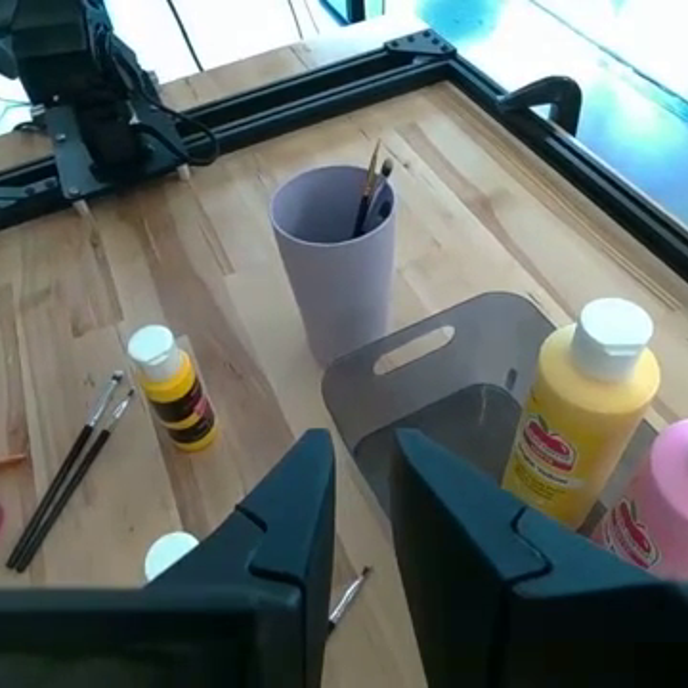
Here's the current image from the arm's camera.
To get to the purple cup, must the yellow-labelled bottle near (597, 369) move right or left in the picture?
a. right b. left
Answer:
b
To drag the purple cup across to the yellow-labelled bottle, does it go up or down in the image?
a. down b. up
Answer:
a
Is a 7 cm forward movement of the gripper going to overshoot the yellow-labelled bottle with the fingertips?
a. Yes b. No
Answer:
b
